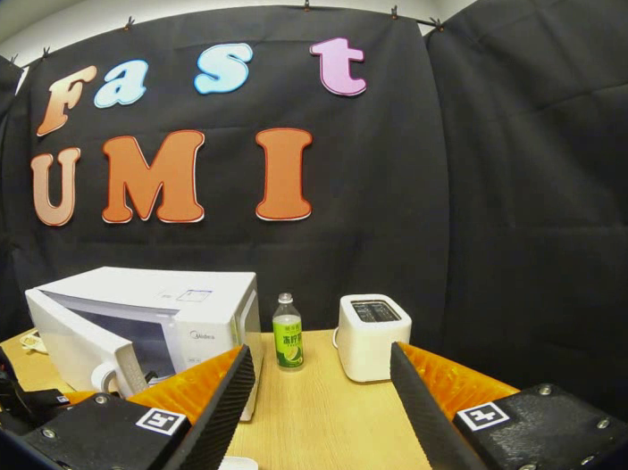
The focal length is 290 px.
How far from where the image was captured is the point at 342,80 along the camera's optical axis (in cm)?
78.7

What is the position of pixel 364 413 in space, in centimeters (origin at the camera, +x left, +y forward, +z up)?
(-8.3, 39.1, -34.6)

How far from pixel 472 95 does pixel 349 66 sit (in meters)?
0.430

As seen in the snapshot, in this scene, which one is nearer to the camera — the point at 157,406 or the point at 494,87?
the point at 157,406

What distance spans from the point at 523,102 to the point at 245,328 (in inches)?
36.16

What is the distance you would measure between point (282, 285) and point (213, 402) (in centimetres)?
72.0

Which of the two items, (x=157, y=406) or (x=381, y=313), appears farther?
(x=381, y=313)

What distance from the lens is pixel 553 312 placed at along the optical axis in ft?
1.616

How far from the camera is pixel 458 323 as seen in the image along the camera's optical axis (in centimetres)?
80.4

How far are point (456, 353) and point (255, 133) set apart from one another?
1016mm

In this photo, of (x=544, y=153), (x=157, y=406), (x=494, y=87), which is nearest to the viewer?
(x=157, y=406)

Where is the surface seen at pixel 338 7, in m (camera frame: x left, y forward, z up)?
(-0.090, 0.766, 0.999)

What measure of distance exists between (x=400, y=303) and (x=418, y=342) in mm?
192

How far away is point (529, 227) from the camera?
0.590 metres

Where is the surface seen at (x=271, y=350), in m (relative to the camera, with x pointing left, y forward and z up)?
(0.106, 0.648, -0.327)

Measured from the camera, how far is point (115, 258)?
73.3 centimetres

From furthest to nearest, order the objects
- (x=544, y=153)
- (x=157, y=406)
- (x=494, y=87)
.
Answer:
(x=494, y=87) > (x=544, y=153) > (x=157, y=406)

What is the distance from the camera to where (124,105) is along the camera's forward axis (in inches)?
27.27

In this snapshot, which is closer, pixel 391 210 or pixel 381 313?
pixel 381 313

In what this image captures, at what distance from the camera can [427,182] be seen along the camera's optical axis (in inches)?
33.20

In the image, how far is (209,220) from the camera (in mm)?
765

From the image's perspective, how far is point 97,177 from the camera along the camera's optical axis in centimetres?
70.2

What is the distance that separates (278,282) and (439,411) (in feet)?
2.437
